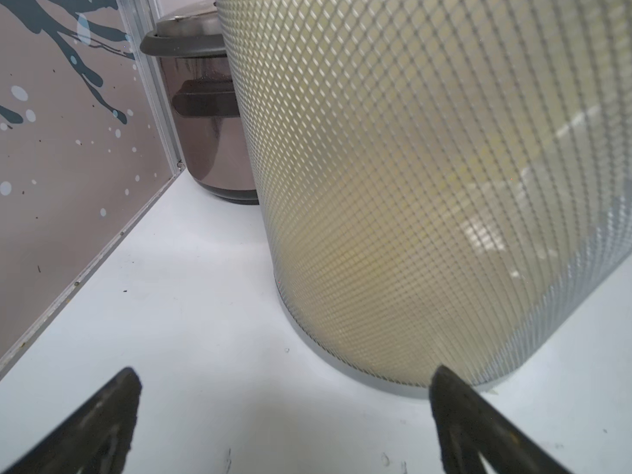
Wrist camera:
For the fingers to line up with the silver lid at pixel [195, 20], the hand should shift 80 millimetres left.
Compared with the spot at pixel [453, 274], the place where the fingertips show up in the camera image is lower.
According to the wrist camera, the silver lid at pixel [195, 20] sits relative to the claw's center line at 116 millimetres up.
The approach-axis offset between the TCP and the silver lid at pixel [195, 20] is 256 millimetres.
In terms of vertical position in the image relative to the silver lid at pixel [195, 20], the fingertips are further down.
